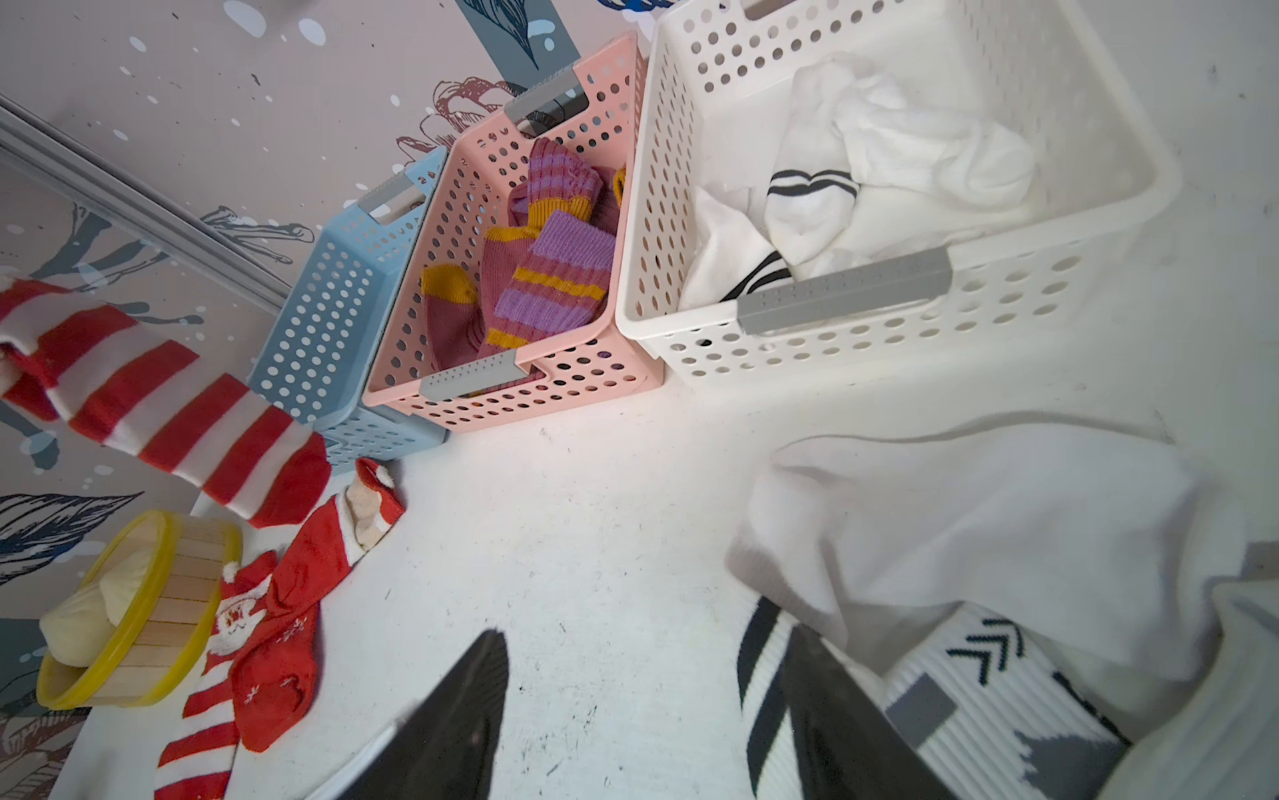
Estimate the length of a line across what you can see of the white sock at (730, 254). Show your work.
Actual size: about 5.5 cm
Edges: (699, 250), (785, 263)
Apparent size = sqrt((785 - 699)^2 + (263 - 250)^2) = 87 px
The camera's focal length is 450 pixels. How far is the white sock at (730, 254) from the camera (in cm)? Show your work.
Distance from the camera = focal length * actual size / apparent size = 450 * 5.5 / 87 = 28.4 cm
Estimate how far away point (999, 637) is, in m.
0.165
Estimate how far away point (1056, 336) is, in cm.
21.1
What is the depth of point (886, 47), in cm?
33.7
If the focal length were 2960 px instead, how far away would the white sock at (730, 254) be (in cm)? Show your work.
Distance from the camera = focal length * actual size / apparent size = 2960 * 5.5 / 87 = 187.1 cm
